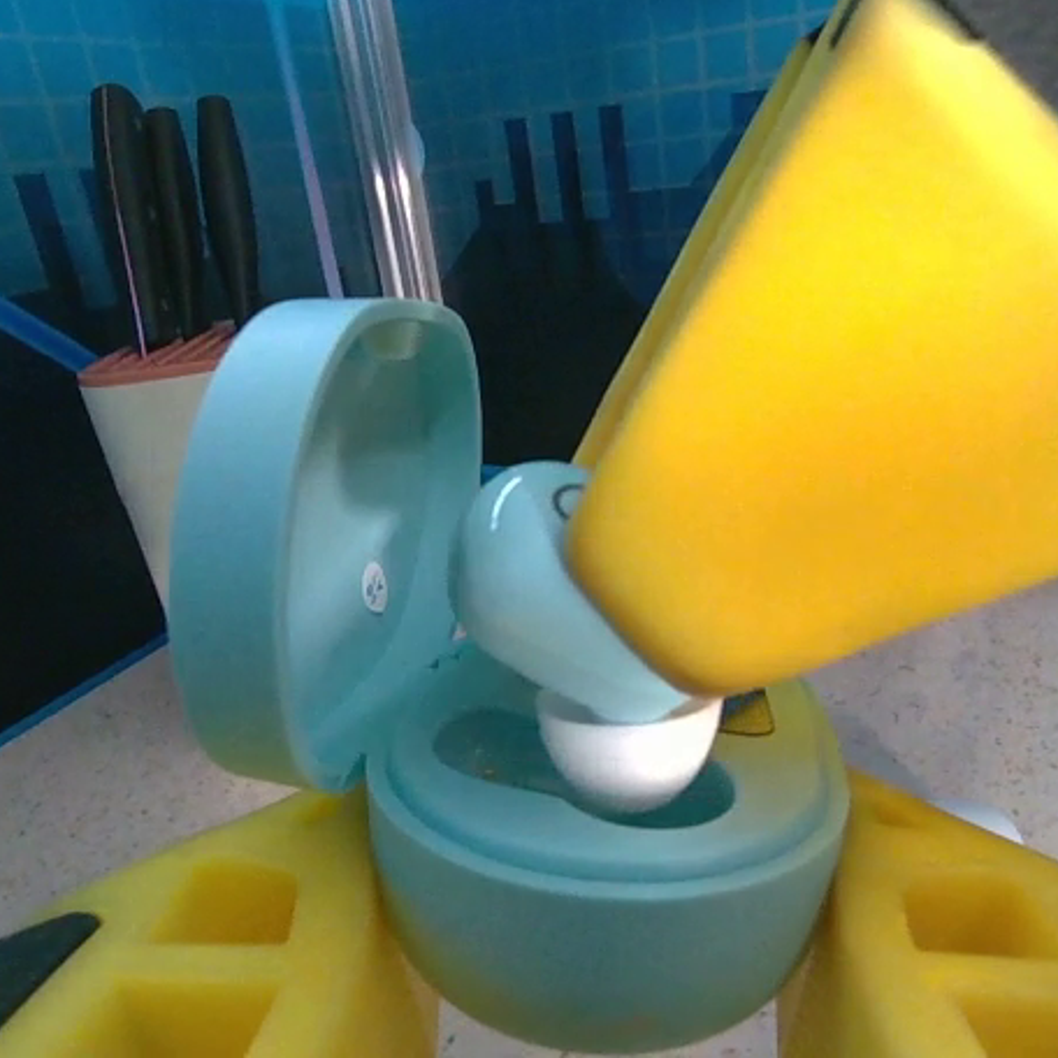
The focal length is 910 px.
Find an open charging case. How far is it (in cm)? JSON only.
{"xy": [620, 873], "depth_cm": 5.7}
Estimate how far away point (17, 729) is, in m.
0.537
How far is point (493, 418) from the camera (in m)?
0.864
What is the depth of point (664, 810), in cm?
6.9
